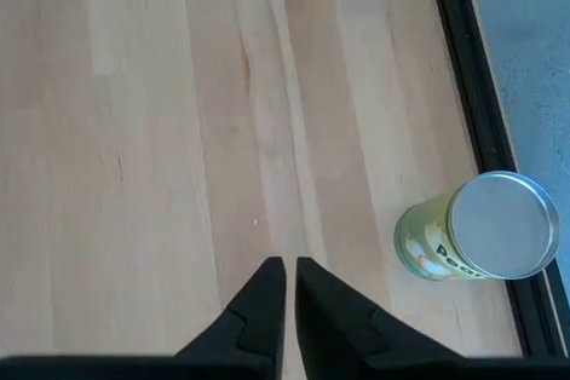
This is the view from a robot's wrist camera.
- The green can, left or right of the fingertips, and how much (mm)?
= 134 to the right
- In the direction the fingers point, how far is the green can ahead of the jaws (mm)?
= 129
